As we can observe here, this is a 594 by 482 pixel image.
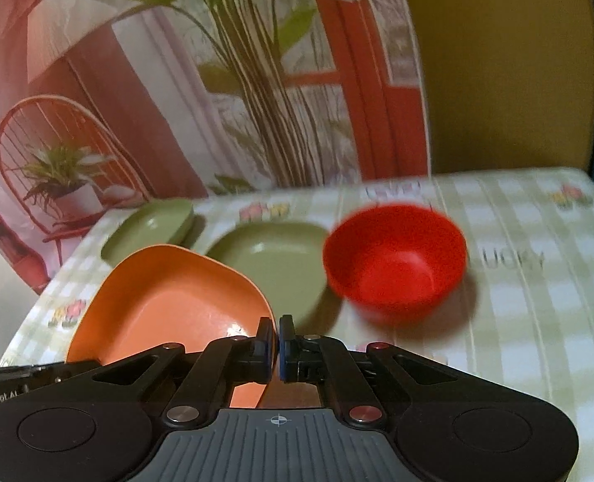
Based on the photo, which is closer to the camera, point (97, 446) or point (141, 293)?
point (97, 446)

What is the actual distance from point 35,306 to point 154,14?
0.515m

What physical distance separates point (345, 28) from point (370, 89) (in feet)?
0.295

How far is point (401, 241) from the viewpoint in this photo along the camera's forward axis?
0.923 ft

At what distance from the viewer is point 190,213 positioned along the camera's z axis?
1.362 feet

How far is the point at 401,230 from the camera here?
278 mm

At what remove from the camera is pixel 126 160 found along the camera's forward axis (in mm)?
512

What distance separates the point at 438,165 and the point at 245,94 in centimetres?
30.0

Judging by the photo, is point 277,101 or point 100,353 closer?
point 100,353

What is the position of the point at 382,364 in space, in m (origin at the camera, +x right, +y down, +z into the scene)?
(0.024, 0.033, 0.078)

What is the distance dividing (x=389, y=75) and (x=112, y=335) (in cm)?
40.9

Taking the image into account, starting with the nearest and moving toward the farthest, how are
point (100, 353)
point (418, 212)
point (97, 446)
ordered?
point (97, 446) < point (100, 353) < point (418, 212)

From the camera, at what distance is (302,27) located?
0.323 m

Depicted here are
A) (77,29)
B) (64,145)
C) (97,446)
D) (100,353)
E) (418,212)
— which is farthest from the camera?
(64,145)

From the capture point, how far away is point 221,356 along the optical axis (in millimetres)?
83

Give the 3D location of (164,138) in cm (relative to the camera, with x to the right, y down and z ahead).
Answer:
(-22.2, -17.6, 47.5)

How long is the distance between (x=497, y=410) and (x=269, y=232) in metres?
0.312

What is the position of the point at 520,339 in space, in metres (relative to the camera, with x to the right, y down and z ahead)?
(0.184, 0.077, 0.196)

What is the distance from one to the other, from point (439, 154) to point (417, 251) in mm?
220

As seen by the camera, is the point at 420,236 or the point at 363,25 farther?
the point at 363,25

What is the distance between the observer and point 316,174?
1.606 feet

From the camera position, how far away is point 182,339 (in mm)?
167

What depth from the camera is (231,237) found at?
13.88 inches
